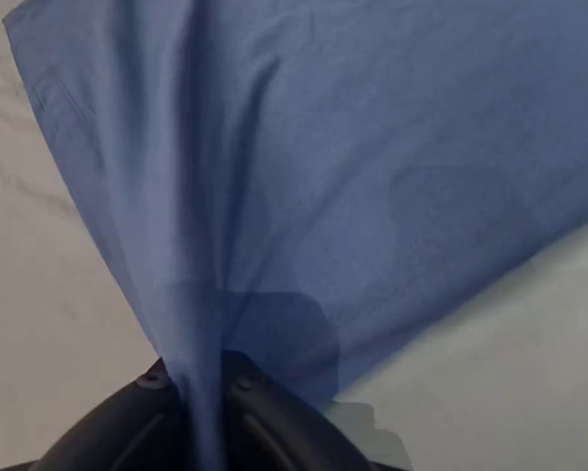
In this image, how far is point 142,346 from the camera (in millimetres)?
134

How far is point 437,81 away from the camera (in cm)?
15.7

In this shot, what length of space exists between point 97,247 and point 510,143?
0.625 ft

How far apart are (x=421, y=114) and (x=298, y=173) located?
6.1 cm

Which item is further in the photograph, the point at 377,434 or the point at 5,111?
the point at 5,111

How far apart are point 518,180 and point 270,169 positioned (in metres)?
0.105

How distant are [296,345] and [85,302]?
0.307 feet

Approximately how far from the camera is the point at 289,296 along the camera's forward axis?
13.2 centimetres

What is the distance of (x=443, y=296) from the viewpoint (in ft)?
0.426

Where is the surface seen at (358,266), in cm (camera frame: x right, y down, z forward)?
(2.4, 1.1, 13.3)

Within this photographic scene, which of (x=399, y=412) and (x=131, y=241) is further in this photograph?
(x=131, y=241)

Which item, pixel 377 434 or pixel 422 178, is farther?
pixel 422 178

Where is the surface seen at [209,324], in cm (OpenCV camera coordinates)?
(-2.7, 3.0, 11.7)

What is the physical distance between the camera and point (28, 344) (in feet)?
0.447

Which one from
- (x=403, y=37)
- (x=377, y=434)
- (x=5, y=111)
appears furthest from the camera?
(x=5, y=111)

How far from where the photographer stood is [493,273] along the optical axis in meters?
0.131

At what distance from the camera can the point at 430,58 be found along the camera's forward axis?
0.531ft

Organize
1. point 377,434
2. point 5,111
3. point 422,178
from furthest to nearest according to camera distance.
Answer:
point 5,111, point 422,178, point 377,434

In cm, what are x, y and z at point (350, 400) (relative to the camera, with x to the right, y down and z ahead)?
(2.2, 5.8, 12.3)

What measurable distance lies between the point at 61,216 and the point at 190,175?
80 mm

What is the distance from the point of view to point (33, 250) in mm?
155

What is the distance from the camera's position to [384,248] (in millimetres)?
134

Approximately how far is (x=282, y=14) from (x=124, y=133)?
4.29 inches
